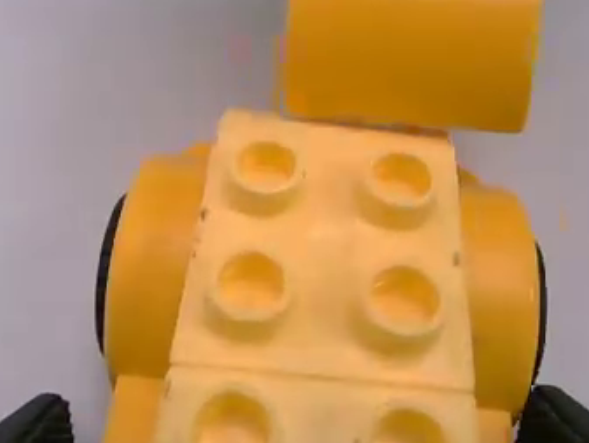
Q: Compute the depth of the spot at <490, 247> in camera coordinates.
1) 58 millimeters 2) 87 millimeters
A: 2)
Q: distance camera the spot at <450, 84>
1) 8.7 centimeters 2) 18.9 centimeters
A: 1)
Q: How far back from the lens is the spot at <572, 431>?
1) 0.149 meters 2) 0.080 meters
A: 2)
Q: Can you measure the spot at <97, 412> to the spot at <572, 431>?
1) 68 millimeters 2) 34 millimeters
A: 1)
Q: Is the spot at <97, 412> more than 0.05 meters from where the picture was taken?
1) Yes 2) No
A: 1)
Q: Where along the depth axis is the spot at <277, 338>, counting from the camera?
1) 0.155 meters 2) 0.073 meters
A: 2)
